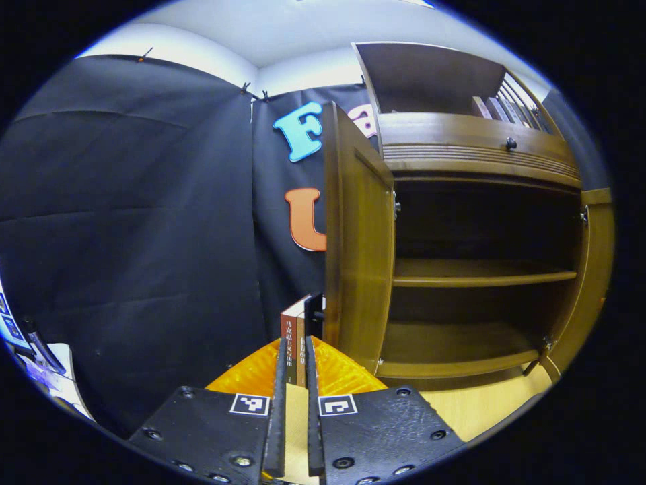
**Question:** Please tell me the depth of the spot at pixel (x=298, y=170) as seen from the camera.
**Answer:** Roughly 858 millimetres.

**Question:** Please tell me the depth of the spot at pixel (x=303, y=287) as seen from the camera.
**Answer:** Roughly 908 millimetres.

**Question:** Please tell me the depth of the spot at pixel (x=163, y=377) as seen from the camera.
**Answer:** Roughly 449 millimetres.

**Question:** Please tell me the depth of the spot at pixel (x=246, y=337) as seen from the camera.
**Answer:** Roughly 788 millimetres.

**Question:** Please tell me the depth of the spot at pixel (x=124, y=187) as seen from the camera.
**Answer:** Roughly 413 millimetres.

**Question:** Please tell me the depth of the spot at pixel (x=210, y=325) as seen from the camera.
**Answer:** Roughly 654 millimetres.

